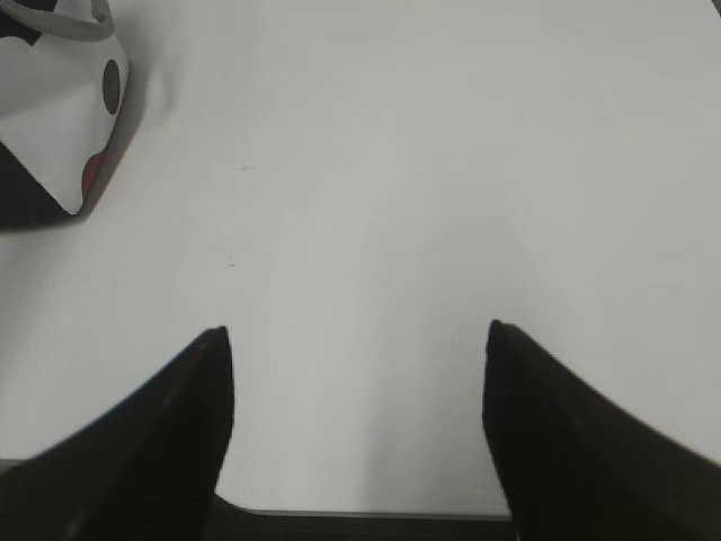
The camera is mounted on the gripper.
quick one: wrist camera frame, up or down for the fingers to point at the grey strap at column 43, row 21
up

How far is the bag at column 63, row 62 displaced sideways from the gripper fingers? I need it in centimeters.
21.6 centimetres left

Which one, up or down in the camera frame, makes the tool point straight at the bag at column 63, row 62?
up

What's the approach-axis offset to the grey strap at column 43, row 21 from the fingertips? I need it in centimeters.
32.3 centimetres

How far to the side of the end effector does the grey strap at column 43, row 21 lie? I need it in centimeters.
21.2 centimetres left

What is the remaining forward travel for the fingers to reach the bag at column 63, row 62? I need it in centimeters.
34.8 centimetres

